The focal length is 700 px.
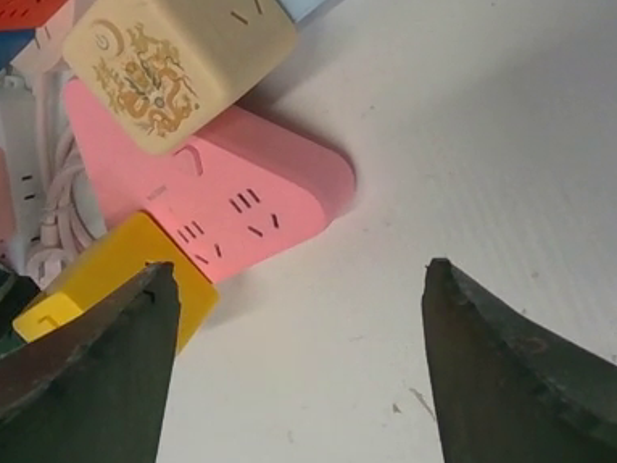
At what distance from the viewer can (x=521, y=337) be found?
0.102m

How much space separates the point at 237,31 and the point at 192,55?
23 mm

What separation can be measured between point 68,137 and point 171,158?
14.9cm

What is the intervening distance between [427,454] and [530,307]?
0.095 m

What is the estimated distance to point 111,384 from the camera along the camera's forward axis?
0.323ft

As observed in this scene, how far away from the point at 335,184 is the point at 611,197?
0.352 ft

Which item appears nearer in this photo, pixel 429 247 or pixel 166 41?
pixel 166 41

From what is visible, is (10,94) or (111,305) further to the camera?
(10,94)

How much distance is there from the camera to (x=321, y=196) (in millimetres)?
285

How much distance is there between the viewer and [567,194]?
0.250 metres

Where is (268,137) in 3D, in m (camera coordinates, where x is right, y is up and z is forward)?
(-0.017, 0.040, 0.298)

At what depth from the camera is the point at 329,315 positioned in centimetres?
33.9

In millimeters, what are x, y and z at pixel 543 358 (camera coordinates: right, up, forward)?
(31, -17, 93)

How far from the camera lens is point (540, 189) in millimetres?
256

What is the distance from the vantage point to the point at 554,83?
0.241m

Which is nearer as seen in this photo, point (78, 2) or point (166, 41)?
point (166, 41)

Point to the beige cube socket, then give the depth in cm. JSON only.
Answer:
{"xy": [176, 42], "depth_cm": 22.9}

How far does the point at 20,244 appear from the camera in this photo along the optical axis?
0.455 meters
